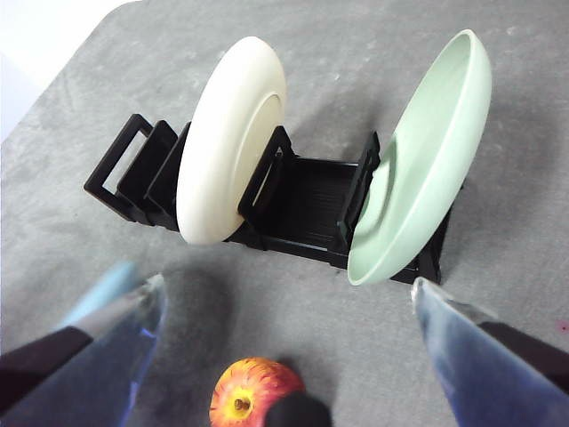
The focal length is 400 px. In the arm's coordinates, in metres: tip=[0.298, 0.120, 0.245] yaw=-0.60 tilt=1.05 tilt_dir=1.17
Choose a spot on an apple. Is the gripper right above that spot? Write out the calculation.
Apple: at (253, 382)
Going straight down, the gripper lands at: (385, 421)
Gap right in the picture ≈ -0.085 m
Gap up in the picture ≈ 0.020 m
Picture right, in the arm's axes = (cos(yaw), sin(yaw)) = (cos(-0.60), sin(-0.60)) = (0.825, -0.565)
Picture up, in the arm's axes = (-sin(yaw), cos(yaw)) = (0.565, 0.825)
Move = gap right · picture right + gap up · picture up = -0.085 · (0.825, -0.565) + 0.020 · (0.565, 0.825) = (-0.059, 0.065) m
Goal = tip + move = (0.298, 0.120) + (-0.059, 0.065) = (0.239, 0.185) m
Distance to move = √((-0.059)² + 0.065²) = 0.088 m
Lined up (within 0.02 m)? 0.088 ≥ 0.02, so no
